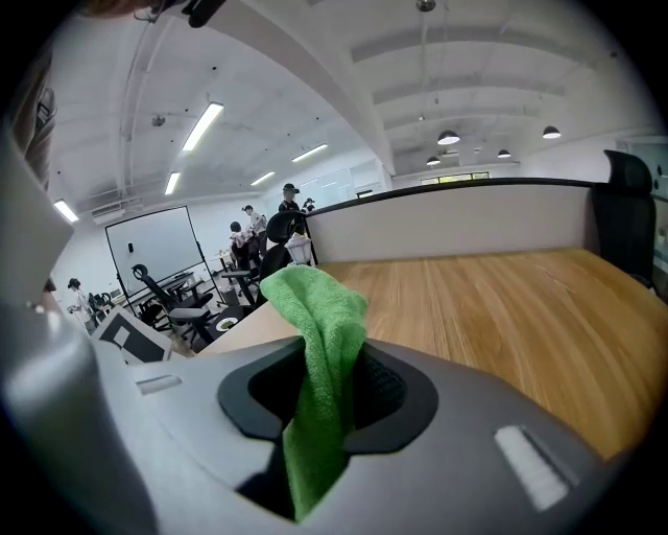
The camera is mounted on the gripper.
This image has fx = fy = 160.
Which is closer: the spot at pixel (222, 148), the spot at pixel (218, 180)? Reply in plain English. Pretty sure it's the spot at pixel (222, 148).
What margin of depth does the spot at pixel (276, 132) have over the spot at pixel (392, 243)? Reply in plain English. Depth difference is 2921 mm.
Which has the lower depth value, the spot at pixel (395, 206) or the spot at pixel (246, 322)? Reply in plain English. The spot at pixel (246, 322), by the look of it.
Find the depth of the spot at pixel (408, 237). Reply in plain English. 556 mm from the camera.
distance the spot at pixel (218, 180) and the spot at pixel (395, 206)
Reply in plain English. They're about 6523 mm apart.
